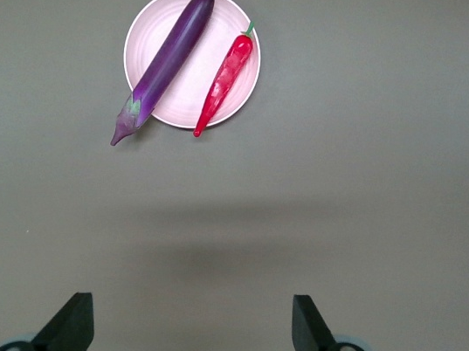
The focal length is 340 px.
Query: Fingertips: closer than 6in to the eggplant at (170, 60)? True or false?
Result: False.
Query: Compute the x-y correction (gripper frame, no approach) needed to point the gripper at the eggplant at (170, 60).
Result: Left 2.1in and up 7.5in.
